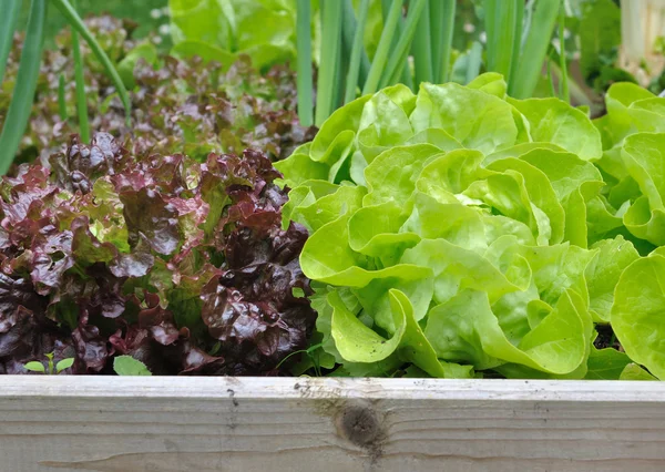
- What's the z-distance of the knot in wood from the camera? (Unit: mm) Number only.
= 932
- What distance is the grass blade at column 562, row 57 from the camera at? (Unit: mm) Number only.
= 1361
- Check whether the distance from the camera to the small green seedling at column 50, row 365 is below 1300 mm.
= yes
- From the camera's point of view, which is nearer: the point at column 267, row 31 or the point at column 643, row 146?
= point at column 643, row 146
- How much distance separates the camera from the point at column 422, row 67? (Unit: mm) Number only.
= 1357
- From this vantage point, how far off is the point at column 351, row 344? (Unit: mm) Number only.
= 994
